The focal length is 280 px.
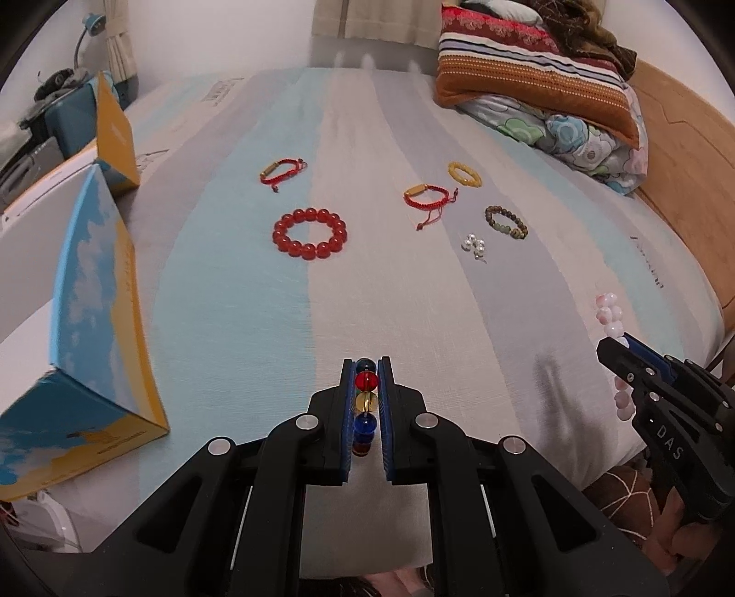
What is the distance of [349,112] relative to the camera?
56.6 cm

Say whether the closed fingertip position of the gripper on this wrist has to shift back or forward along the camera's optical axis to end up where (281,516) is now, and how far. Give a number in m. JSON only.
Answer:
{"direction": "back", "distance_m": 0.089}

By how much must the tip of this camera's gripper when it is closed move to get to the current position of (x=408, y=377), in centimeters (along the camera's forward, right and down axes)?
(7.2, 3.2, 2.1)

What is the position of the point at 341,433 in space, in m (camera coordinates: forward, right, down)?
(0.074, -0.007, 0.037)

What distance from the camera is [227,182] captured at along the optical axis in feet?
1.080

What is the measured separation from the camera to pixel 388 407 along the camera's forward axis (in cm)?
8.4

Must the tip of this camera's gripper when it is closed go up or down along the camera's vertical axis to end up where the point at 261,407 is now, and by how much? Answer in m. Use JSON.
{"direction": "down", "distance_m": 0.038}

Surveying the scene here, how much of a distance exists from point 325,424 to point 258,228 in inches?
9.76

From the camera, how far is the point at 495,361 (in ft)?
0.711

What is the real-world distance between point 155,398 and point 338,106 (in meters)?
0.717

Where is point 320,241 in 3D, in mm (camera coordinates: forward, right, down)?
(267, -44, -59)

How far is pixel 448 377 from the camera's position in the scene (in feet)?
0.672

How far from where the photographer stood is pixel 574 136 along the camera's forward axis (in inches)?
20.81

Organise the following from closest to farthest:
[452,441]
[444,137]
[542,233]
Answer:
[452,441], [542,233], [444,137]

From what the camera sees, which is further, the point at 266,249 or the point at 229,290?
the point at 266,249

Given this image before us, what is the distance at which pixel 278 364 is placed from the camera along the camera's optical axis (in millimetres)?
196

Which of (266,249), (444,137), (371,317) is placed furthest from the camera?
(444,137)

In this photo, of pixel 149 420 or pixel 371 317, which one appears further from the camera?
pixel 371 317

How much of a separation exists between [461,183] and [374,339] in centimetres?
31.0

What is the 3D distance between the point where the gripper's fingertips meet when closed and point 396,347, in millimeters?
87

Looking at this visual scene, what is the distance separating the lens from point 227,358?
19.3cm

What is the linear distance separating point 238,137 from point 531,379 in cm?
59.6

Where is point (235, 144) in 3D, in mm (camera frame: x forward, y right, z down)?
(417, -237, -287)

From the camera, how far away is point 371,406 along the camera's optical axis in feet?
0.371

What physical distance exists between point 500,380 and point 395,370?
0.090 meters

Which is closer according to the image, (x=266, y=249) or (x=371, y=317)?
(x=371, y=317)

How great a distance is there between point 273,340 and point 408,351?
0.341 feet
